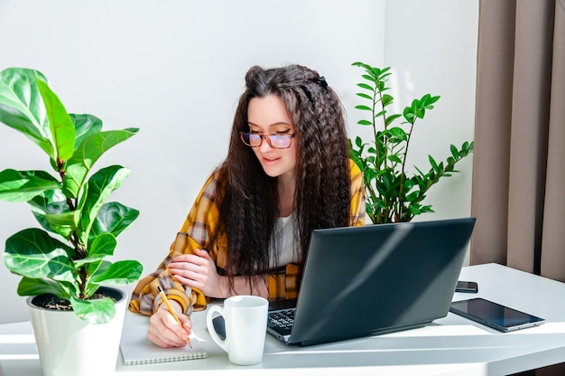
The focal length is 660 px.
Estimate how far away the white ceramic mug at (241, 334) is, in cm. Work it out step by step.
Edge pixels: (238, 295), (238, 365)
Actual size ~ 11.7 cm
Size in pixels = 365 - 295 = 70 px
Distance = focal length * actual size / size in pixels = 660 * 11.7 / 70 = 110.3 cm
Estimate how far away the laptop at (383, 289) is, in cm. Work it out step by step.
Edge pixels: (268, 314), (453, 297)
Actual size ~ 34.4 cm
Size in pixels = sqrt((453 - 268)**2 + (314 - 297)**2) = 186 px
Distance = focal length * actual size / size in pixels = 660 * 34.4 / 186 = 122.1 cm
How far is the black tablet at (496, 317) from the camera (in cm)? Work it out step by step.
Edge pixels: (453, 301), (531, 327)
Actual size ~ 17.3 cm
Size in pixels = sqrt((531 - 453)**2 + (327 - 301)**2) = 82 px
Distance = focal length * actual size / size in pixels = 660 * 17.3 / 82 = 139.2 cm
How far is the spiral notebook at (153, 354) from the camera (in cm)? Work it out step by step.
Edge pixels: (119, 351), (201, 345)
Actual size ~ 14.6 cm
Size in pixels = sqrt((201 - 119)**2 + (351 - 345)**2) = 82 px
Distance = focal length * actual size / size in pixels = 660 * 14.6 / 82 = 117.5 cm
